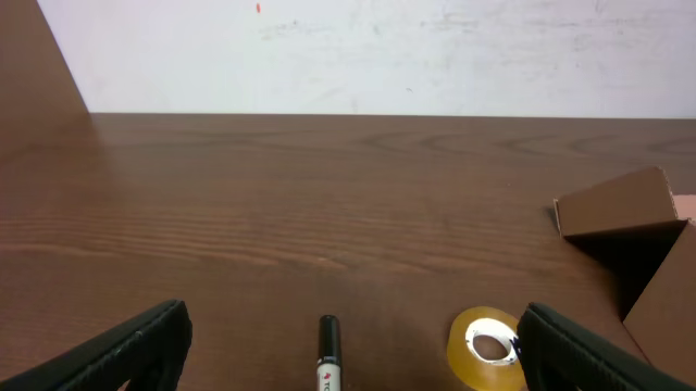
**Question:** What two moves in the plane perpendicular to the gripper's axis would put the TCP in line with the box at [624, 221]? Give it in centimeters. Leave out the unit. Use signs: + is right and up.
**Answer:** +20.4, -5.8

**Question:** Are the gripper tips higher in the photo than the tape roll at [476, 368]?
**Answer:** yes

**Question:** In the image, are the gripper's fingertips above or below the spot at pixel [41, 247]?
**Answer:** below

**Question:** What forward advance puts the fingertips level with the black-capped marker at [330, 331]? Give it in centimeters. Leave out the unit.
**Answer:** 11.3

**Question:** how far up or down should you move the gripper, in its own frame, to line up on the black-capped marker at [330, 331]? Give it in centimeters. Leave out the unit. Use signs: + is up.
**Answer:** -12.5

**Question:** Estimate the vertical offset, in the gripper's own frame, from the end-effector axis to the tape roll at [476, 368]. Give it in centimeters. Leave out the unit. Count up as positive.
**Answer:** -12.4

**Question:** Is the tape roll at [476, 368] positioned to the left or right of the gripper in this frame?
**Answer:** right

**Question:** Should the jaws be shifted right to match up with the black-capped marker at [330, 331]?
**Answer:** no

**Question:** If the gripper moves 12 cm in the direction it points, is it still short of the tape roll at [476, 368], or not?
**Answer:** no

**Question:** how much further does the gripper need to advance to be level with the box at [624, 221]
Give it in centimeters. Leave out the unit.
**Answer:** 15.5

